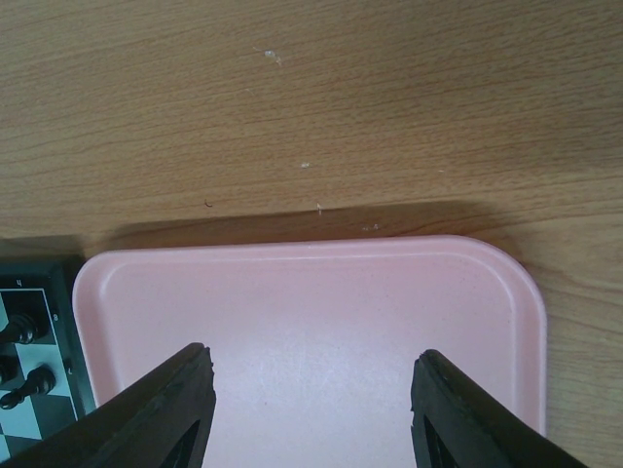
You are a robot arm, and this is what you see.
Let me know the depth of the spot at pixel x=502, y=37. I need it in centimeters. It's 13.3 cm away.
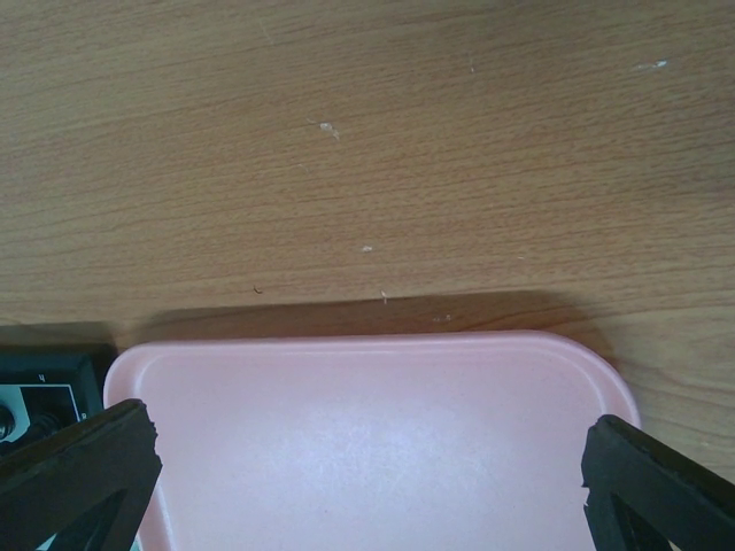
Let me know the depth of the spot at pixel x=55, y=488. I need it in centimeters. It's 6.4 cm away.
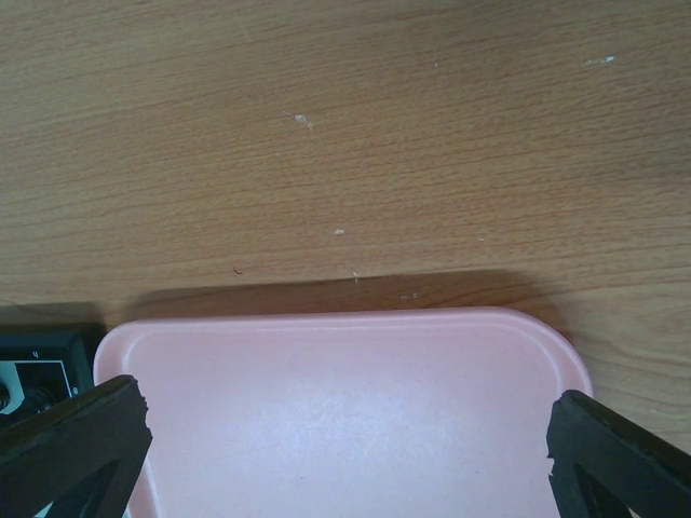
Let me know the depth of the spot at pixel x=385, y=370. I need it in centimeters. It's 17.9 cm away.
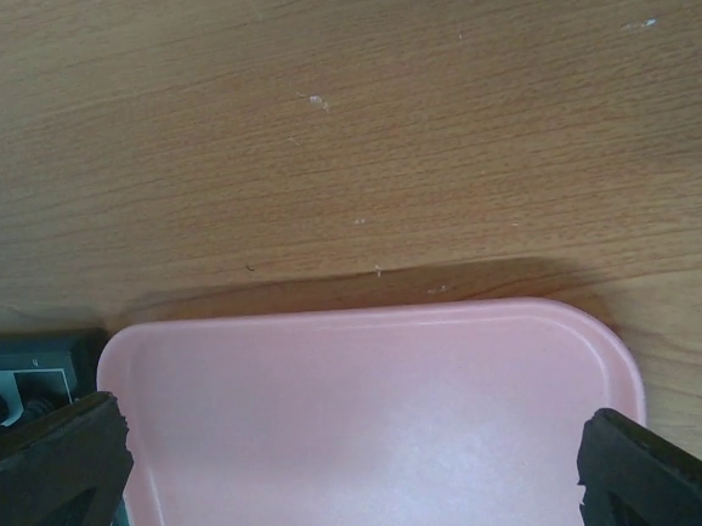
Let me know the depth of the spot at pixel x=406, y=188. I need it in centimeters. It's 17.1 cm away.
